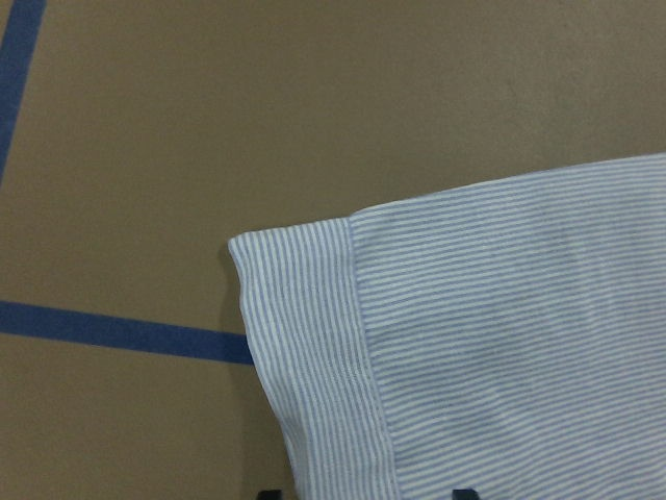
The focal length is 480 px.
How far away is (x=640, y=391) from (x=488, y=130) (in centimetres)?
12.2

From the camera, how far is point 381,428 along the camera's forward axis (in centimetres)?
16.7

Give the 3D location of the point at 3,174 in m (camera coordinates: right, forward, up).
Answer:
(-0.106, 0.155, 0.025)

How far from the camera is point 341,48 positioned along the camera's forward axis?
0.185 meters

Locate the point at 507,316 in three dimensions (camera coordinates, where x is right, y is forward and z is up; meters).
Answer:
(0.065, 0.182, -0.024)

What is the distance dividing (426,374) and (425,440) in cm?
2.3

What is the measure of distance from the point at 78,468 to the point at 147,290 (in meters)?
0.059

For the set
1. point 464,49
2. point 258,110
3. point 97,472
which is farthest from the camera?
point 464,49

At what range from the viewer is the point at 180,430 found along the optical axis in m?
0.159

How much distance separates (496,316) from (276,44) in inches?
5.13

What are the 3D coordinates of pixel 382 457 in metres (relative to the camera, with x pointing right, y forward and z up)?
(0.017, 0.166, -0.070)

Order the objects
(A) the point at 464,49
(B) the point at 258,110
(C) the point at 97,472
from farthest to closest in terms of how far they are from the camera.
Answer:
(A) the point at 464,49, (B) the point at 258,110, (C) the point at 97,472

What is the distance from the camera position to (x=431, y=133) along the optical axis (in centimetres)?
19.0

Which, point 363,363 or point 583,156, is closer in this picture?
point 363,363

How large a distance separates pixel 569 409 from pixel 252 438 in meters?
0.122

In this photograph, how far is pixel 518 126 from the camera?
19.9 centimetres

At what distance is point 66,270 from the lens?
0.512ft

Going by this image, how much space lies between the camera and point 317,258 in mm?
169

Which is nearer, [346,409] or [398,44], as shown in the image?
[346,409]

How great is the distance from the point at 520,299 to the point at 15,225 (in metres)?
0.178

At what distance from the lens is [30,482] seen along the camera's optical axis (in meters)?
0.148

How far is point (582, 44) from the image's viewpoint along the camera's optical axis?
211 millimetres

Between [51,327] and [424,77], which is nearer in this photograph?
[51,327]
